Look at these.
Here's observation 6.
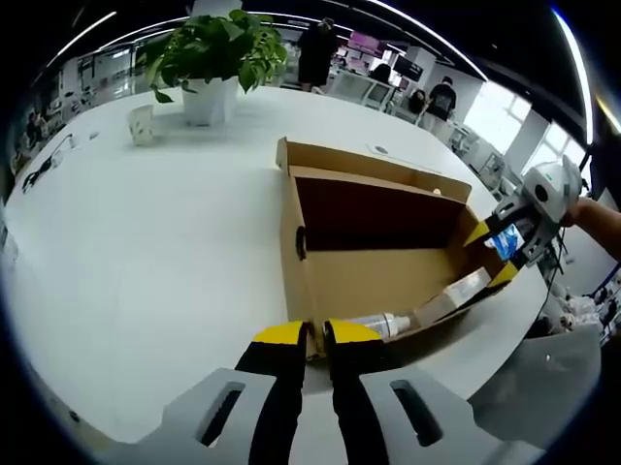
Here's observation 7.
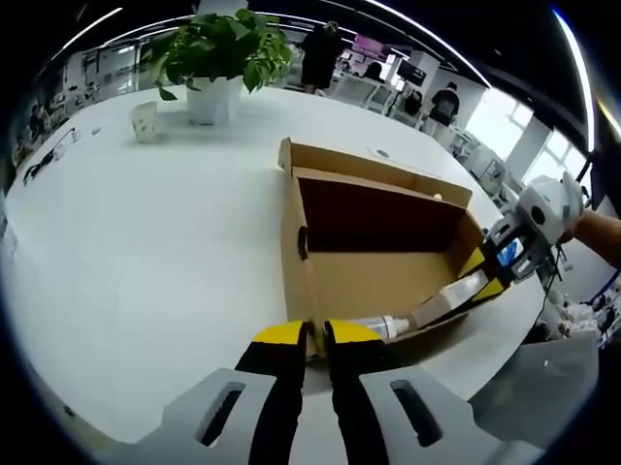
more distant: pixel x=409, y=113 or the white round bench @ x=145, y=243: Pixel x=409, y=113.
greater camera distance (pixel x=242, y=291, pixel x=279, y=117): Pixel x=279, y=117.
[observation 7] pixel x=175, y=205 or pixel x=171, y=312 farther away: Pixel x=175, y=205.
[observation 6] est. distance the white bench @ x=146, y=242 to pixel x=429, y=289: 15.0 inches.
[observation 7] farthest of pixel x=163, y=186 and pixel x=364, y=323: Pixel x=163, y=186.
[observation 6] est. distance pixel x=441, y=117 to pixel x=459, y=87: 120.1 inches.
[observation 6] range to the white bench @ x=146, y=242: 7.4 inches.
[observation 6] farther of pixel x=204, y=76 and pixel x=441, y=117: Pixel x=441, y=117.
